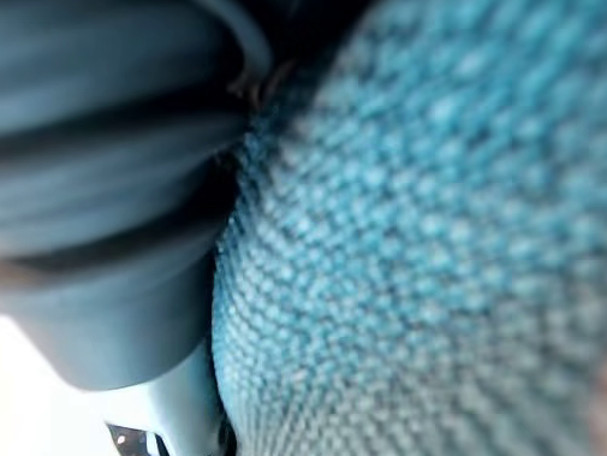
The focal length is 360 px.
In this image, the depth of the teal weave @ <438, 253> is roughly eighty-one millimetres.
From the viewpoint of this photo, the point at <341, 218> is ninety-seven millimetres away.
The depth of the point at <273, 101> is sixty-seven millimetres.
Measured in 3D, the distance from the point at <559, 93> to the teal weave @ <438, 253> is thirty-five millimetres.
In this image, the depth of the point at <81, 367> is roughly one hundred millimetres.
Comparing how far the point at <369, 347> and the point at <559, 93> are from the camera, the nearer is the point at <559, 93>.
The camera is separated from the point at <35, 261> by seventy-nine millimetres.
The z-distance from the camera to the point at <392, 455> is seventy-seven millimetres.
